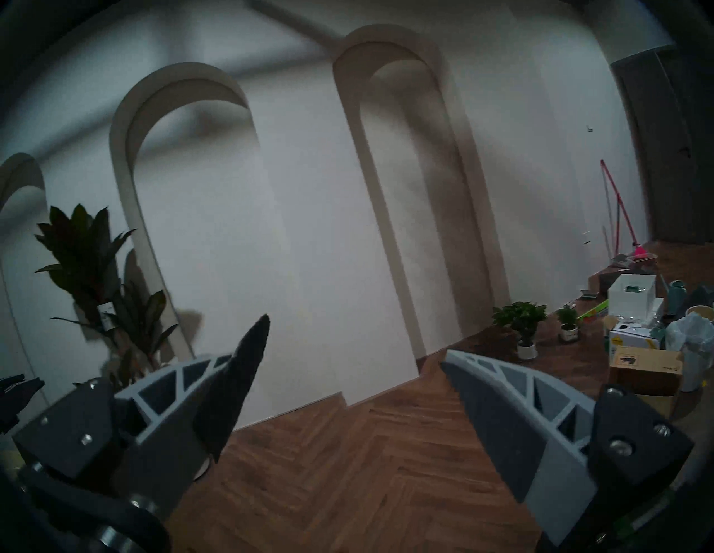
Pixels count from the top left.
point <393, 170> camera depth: 1.76 m
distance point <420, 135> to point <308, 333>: 1.53 m
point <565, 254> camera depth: 1.92 m
